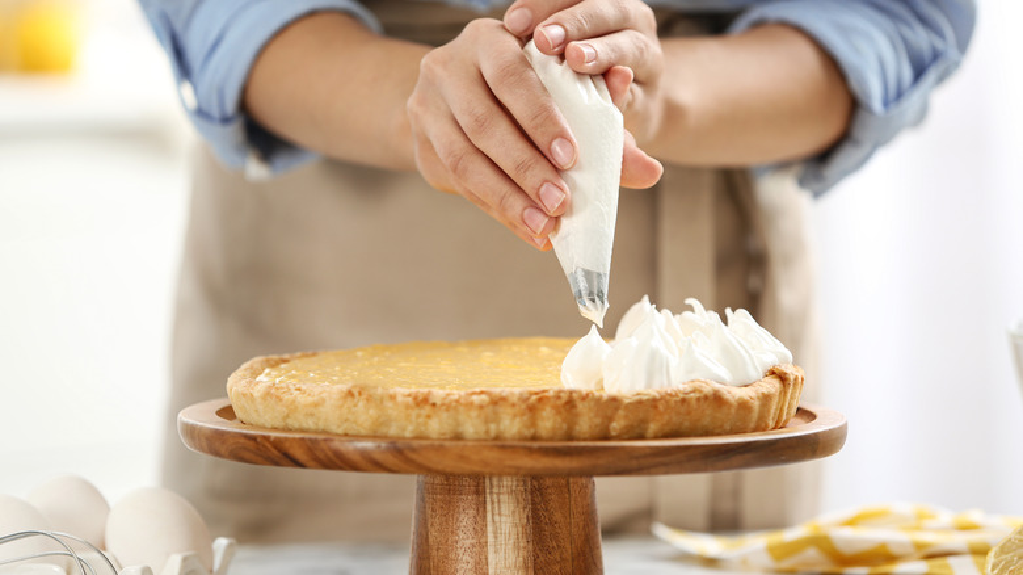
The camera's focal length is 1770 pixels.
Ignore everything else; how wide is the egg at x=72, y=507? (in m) 0.040 metres
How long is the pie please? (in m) 0.250 metres
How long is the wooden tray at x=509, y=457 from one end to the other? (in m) 0.271 metres
